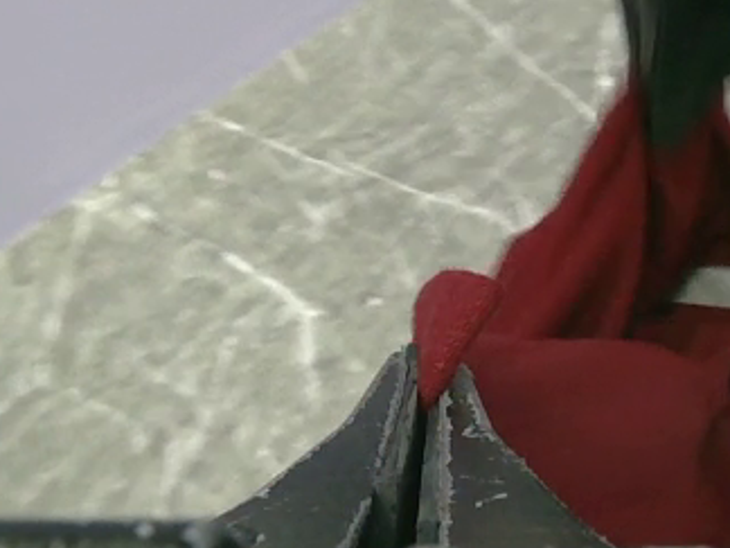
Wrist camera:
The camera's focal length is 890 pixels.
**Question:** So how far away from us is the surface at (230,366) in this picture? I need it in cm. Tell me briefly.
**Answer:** The surface at (230,366) sits 54.8 cm from the camera.

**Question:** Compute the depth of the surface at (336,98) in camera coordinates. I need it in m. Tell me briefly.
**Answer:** The surface at (336,98) is at a depth of 0.699 m.

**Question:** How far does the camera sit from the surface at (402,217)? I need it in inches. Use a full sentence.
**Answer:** From the lens, the surface at (402,217) is about 23.0 in away.

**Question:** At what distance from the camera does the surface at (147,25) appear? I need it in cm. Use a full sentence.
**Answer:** From the lens, the surface at (147,25) is about 69.6 cm away.

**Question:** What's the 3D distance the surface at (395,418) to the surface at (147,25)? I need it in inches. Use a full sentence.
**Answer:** The segment joining the surface at (395,418) and the surface at (147,25) has a length of 25.3 in.

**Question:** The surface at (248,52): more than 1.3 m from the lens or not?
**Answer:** no

